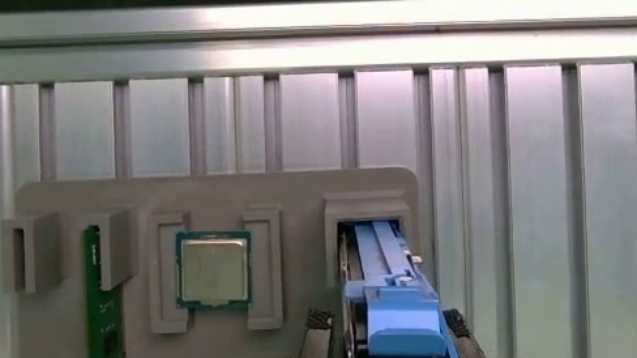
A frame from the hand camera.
1. The processor chip — depth in inches? Round it.
Approximately 10 in.
